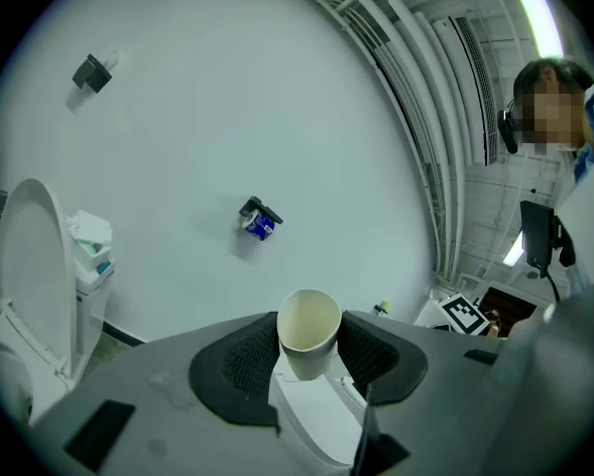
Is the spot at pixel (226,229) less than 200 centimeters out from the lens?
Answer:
yes
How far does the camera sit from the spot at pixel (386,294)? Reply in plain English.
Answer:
Maybe 166.6 centimeters.
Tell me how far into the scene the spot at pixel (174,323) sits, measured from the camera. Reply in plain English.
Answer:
Its depth is about 63.1 centimeters.
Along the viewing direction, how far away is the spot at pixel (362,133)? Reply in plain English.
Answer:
Around 89.2 centimeters.
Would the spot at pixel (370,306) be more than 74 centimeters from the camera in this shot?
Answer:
yes
